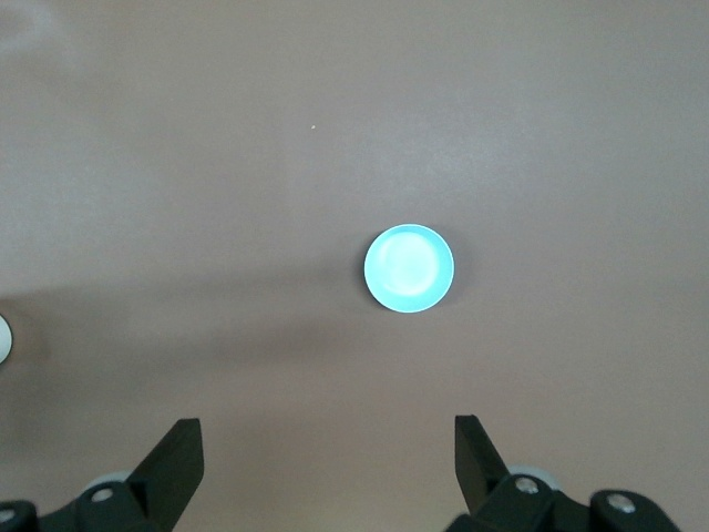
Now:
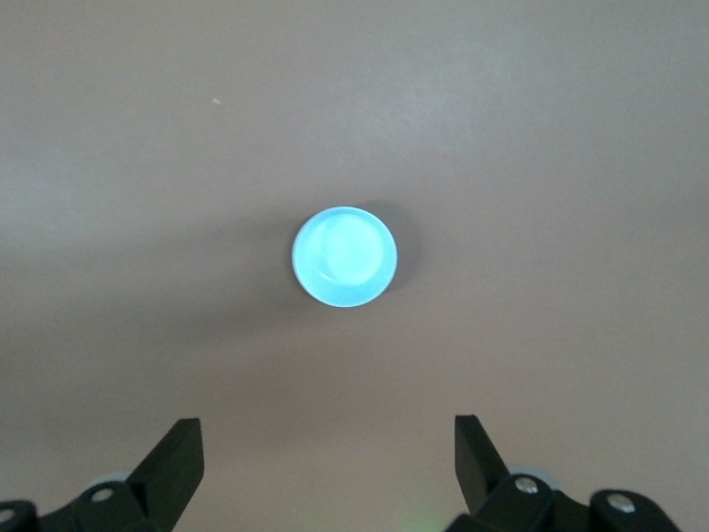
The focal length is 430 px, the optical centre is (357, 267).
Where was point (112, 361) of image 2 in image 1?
[186, 343]
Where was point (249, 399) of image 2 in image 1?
[303, 392]
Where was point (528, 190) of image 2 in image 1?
[569, 227]
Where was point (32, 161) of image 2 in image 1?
[154, 162]
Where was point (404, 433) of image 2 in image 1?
[440, 440]
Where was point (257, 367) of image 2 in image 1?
[315, 362]
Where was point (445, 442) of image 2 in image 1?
hidden
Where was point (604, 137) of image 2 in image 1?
[636, 189]
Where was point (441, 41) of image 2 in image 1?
[506, 99]
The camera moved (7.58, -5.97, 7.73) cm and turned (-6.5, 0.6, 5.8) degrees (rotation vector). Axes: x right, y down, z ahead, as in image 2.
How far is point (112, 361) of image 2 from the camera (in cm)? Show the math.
In image 1: (186, 343)
Lens distortion: small
With the camera's turn undone = (186, 343) rotated by (6.5, -0.6, -5.8) degrees = (190, 311)
Disparity in x = 190 − 112 = 78 px
Pixels from centre = 190 − 357 = -167 px
Depth = (focal length × move right − pixels from centre × move ahead) ÷ disparity = (430 × 7.58 − (-167) × 7.73) ÷ 78 = (3259.4 − (-1290.91)) ÷ 78 = 4550.31 ÷ 78 = 58.3 cm
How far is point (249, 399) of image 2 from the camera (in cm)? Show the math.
In image 1: (303, 392)
Lens distortion: small
With the camera's turn undone = (303, 392) rotated by (6.5, -0.6, -5.8) degrees = (310, 346)
Disparity in x = 310 − 249 = 61 px
Pixels from centre = 310 − 357 = -47 px
Depth = (focal length × move right − pixels from centre × move ahead) ÷ disparity = (430 × 7.58 − (-47) × 7.73) ÷ 61 = (3259.4 − (-363.31)) ÷ 61 = 3622.71 ÷ 61 = 59.4 cm
